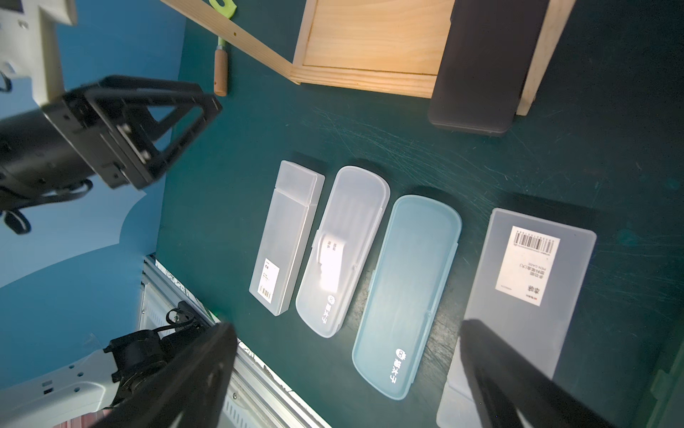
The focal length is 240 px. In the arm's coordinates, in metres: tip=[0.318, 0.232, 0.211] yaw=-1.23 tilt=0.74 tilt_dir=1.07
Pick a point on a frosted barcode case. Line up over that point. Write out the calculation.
Frosted barcode case: at (298, 189)
Where the gripper would land: (434, 266)
Error right in the image: about -0.188 m
Error up in the image: about 0.086 m
Image right, in the arm's axes = (cos(yaw), sin(yaw)) = (cos(-1.23), sin(-1.23)) = (0.334, -0.942)
Image up, in the arm's axes = (-sin(yaw), cos(yaw)) = (0.942, 0.334)
Move = error right * image right + error up * image up = -0.188 * (0.334, -0.942) + 0.086 * (0.942, 0.334) = (0.018, 0.206) m
Goal = tip + move = (0.318, 0.232) + (0.018, 0.206) = (0.336, 0.438) m
Distance to move = sqrt(0.018^2 + 0.206^2) = 0.207 m
Lined up already (within 0.02 m)? 0.207 >= 0.02, so no
